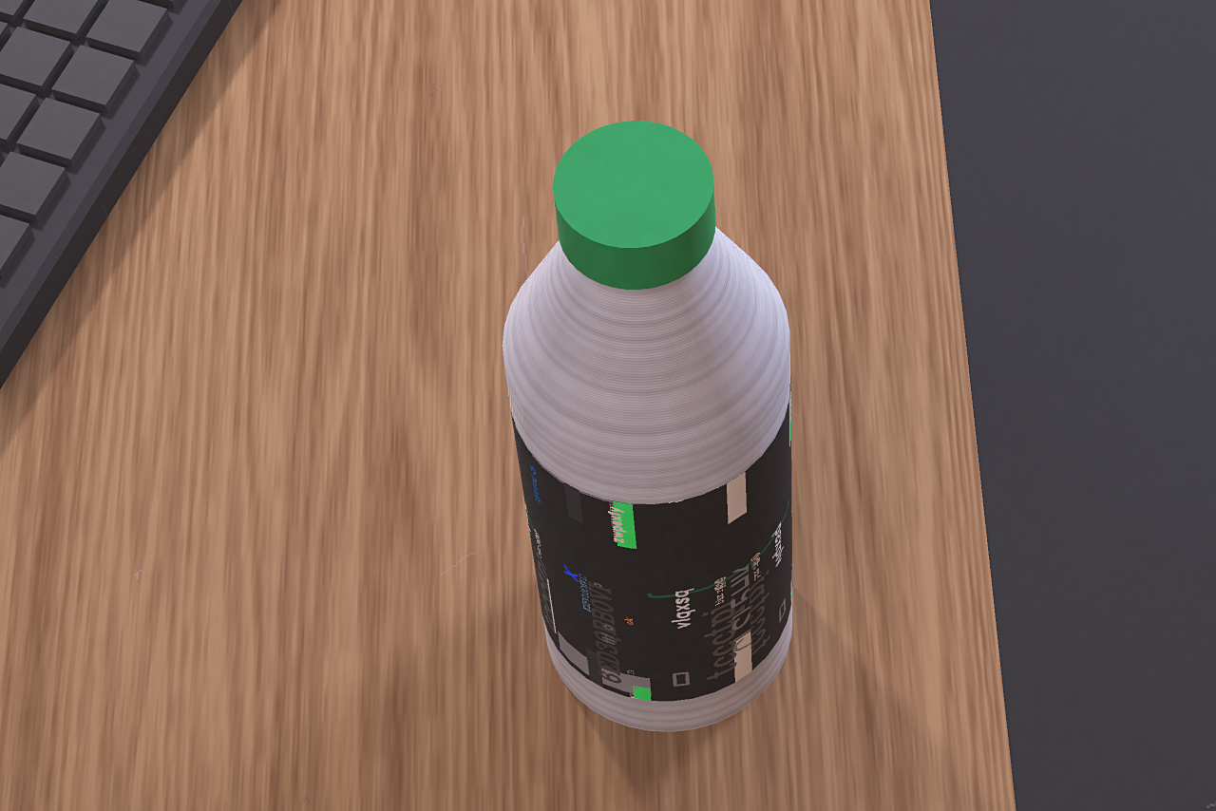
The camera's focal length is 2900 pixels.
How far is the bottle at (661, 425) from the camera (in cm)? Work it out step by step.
True span ≈ 5.6 cm
Edge pixels: (514, 429), (790, 423)
Span in pixels = √((790 - 514)² + (429 - 423)²) = 276 px
Distance from the camera = focal length × true span / span in pixels = 2900 × 5.6 / 276 = 58.8 cm
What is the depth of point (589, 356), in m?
0.557
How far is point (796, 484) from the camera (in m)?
0.696
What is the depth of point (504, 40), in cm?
77.9
